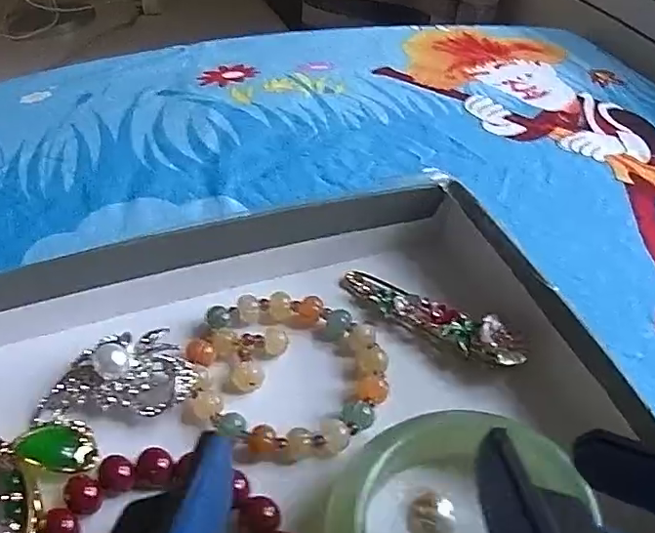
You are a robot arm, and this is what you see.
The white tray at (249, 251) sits 22.0 cm from the camera.
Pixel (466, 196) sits 23.0 cm from the camera.
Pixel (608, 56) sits 47.6 cm from the camera.
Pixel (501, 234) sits 21.6 cm from the camera.
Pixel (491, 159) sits 31.5 cm from the camera.
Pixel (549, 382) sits 19.5 cm from the camera.
